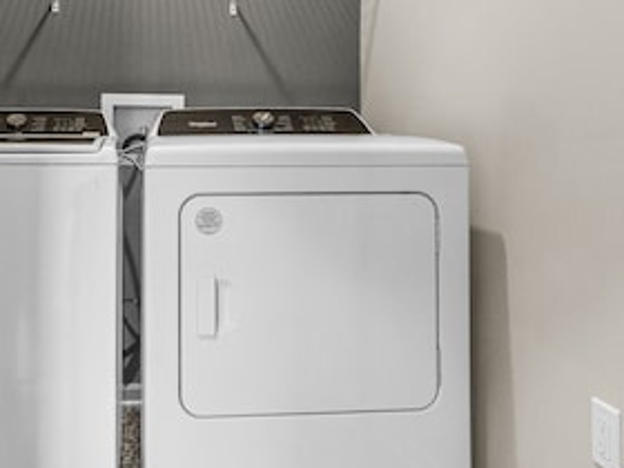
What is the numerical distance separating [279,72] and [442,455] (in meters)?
1.41

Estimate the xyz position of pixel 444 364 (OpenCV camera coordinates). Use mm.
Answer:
(280, 283, 1678)

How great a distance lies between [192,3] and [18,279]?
1247 mm

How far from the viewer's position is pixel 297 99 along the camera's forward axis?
8.39ft

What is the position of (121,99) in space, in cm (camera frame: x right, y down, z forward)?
(-66, -47, 238)

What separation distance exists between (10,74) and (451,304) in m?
1.62

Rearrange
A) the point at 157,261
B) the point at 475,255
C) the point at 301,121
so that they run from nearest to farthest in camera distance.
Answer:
the point at 157,261
the point at 475,255
the point at 301,121

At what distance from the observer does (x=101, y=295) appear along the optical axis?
1.69 metres

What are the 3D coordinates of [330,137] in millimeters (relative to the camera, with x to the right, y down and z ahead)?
(44, -266, 1965)

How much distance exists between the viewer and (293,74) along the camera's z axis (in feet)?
8.34

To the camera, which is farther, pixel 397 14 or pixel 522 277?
pixel 397 14

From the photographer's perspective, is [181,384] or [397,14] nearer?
[181,384]

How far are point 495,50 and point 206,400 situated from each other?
1018 mm

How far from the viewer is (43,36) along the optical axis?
7.58ft

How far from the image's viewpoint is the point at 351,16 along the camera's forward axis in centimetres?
258

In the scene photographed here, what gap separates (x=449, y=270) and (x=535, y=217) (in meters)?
0.22

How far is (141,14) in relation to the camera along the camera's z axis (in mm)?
2385

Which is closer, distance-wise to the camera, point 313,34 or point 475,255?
point 475,255

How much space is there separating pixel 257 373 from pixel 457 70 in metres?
0.92

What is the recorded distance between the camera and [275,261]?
156 centimetres

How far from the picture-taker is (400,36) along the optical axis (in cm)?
224

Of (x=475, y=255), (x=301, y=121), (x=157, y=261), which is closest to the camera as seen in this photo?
(x=157, y=261)

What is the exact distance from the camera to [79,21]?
234cm
